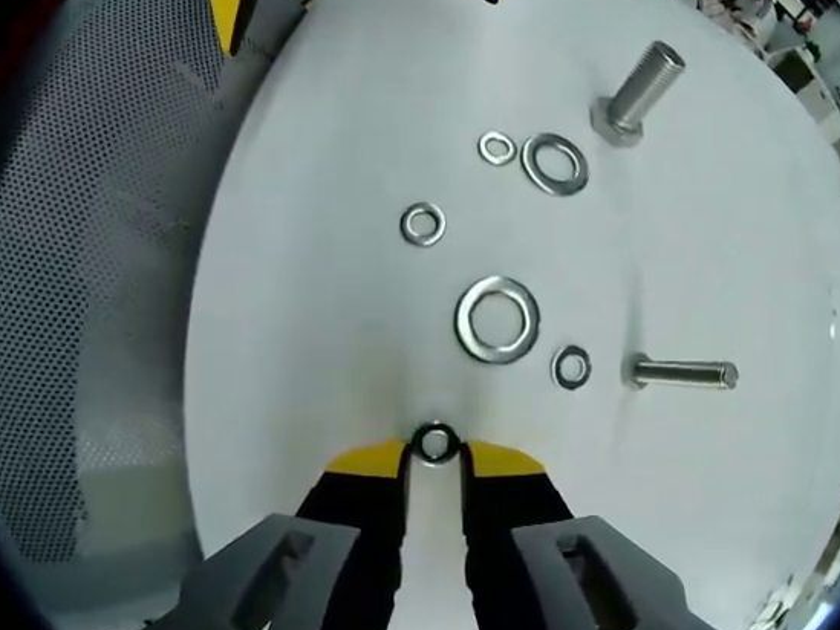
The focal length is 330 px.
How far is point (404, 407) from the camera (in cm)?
12.5
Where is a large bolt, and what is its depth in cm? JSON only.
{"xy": [615, 115], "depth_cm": 12.8}
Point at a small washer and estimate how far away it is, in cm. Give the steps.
Location: (421, 210)
Edges: (407, 240), (440, 208)
Span in the image = sqrt((440 - 407)**2 + (240 - 208)**2) = 46 px
Physical span ~ 2.0 cm
Depth = focal length * physical span / span in the image = 330 * 2.0 / 46 = 14.3 cm
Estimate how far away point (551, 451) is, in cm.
12.1
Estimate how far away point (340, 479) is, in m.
0.082
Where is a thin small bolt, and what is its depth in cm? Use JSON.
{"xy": [657, 375], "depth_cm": 10.4}
